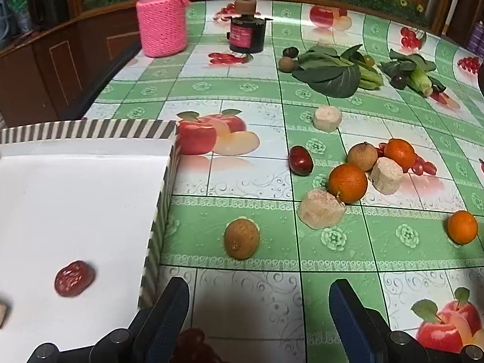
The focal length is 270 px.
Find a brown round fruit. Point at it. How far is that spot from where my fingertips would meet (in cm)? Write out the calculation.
Where the fingertips would meet: at (258, 290), depth ≈ 13.1 cm
Brown round fruit: at (242, 238), depth ≈ 16.9 cm
Forward = object depth - fingertip depth = 16.9 - 13.1 = 3.8 cm
Right of the fingertips ≈ -1.0 cm
Down from the fingertips ≈ -2.3 cm
Straight-line distance = sqrt(forward^2 + right^2 + down^2) = sqrt(3.8^2 + (-1.0)^2 + (-2.3)^2) = 4.6 cm
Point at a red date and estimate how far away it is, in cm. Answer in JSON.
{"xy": [74, 278], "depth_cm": 14.1}
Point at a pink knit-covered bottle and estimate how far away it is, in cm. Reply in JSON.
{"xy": [162, 10], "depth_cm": 29.6}
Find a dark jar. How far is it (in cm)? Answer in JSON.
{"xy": [247, 33], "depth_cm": 35.2}
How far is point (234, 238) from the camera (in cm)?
16.9
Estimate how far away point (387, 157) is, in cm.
23.8
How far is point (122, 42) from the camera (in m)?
0.960
